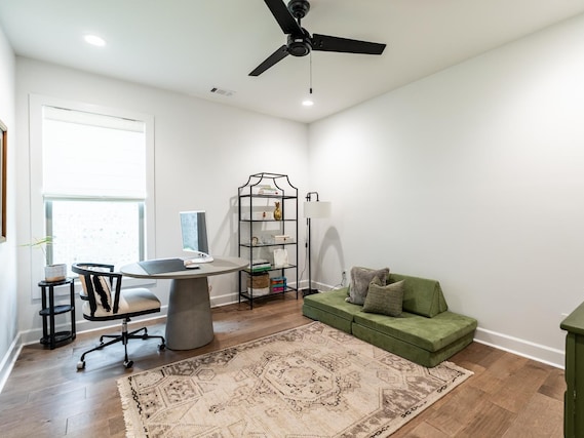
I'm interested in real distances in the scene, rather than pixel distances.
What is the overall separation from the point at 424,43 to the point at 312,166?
2.64 meters

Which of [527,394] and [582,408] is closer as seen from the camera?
[582,408]

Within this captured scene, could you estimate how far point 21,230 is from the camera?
3.05m

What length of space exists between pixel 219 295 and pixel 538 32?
4.55 m

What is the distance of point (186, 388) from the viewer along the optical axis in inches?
87.3

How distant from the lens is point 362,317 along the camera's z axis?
9.90 feet

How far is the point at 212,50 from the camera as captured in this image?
2865 millimetres

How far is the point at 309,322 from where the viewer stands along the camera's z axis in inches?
139

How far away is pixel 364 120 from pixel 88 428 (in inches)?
164

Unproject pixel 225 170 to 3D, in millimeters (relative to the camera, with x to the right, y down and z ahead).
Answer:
(-960, -700, 4310)

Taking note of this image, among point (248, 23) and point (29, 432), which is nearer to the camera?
point (29, 432)

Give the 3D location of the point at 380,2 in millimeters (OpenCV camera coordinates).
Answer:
(657, -1602, 2146)

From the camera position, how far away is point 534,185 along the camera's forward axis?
253cm

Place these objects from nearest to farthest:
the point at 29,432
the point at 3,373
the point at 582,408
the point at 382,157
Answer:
the point at 582,408 < the point at 29,432 < the point at 3,373 < the point at 382,157

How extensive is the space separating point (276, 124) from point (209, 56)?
6.21ft

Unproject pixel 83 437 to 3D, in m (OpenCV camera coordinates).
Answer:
(-1.21, 1.28, 1.77)

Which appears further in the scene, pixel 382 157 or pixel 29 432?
pixel 382 157

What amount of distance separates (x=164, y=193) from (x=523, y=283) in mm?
4034

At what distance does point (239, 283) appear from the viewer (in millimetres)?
4352

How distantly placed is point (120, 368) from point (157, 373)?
368 millimetres

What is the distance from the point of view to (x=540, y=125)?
2.48 metres

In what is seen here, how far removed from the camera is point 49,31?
2603mm

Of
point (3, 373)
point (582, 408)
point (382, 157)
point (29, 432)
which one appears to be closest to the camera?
point (582, 408)
